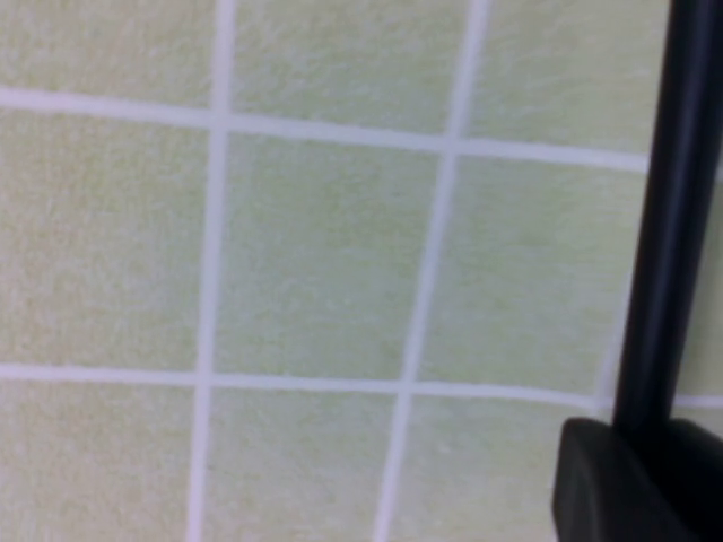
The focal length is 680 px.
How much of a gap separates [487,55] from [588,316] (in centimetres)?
5.4

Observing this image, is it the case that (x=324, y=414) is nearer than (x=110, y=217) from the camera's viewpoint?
No

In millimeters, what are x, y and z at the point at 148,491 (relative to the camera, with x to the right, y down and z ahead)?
(-40, 42, 135)

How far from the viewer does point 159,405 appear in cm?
12.8

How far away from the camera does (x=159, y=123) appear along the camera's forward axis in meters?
0.11

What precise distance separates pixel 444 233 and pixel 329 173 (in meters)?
0.02

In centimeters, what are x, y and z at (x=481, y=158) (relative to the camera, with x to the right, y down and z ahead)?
(2.2, -2.1, 11.6)

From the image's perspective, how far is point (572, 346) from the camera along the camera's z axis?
0.435 ft

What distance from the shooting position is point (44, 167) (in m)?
0.11

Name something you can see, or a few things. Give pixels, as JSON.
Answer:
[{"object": "black shaft", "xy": [672, 202]}]

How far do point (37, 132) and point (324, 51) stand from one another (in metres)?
0.05

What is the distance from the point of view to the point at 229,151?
0.11m

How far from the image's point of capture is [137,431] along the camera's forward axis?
0.426 ft

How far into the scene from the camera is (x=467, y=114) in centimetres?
11.3

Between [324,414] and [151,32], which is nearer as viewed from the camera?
[151,32]

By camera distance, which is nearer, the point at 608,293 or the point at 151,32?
the point at 151,32

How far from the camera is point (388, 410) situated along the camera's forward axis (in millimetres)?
135

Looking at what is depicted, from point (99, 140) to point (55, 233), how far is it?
1.8cm
